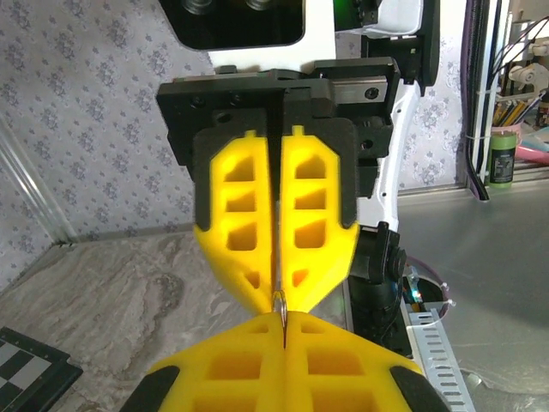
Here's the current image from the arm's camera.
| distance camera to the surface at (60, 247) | 33.0 inches. |
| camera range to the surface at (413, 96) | 16.6 inches. |
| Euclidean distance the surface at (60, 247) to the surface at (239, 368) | 37.0 inches. |
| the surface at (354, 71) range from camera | 5.4 inches. |
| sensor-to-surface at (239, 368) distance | 2.9 inches. |
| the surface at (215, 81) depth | 5.2 inches. |
